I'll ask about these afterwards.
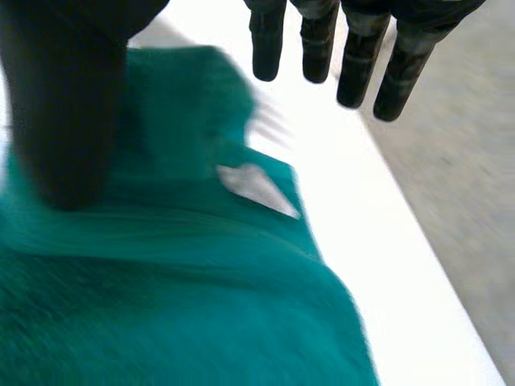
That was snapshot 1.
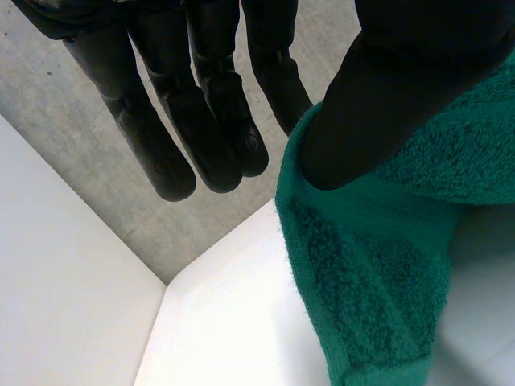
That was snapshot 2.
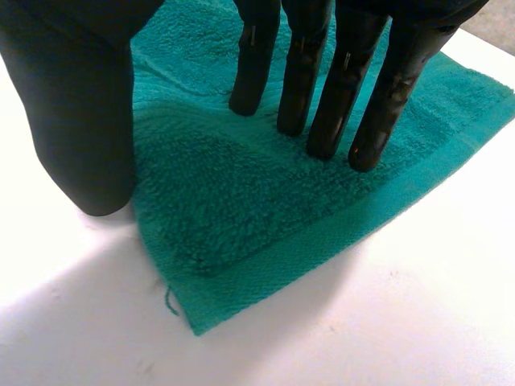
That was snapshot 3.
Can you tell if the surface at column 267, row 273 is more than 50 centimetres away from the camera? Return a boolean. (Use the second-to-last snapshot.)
False
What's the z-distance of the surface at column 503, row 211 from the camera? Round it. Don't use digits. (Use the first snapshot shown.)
Fifty-two centimetres
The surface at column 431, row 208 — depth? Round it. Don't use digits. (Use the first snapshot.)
Sixty centimetres
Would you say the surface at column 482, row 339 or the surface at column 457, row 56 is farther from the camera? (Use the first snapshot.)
The surface at column 457, row 56
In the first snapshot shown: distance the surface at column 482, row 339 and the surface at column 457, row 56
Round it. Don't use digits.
Fifty-three centimetres
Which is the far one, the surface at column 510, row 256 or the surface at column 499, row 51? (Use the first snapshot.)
The surface at column 499, row 51
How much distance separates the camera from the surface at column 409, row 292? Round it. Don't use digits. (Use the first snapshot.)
Forty centimetres
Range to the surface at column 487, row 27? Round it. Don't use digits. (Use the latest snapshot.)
Fifty-five centimetres
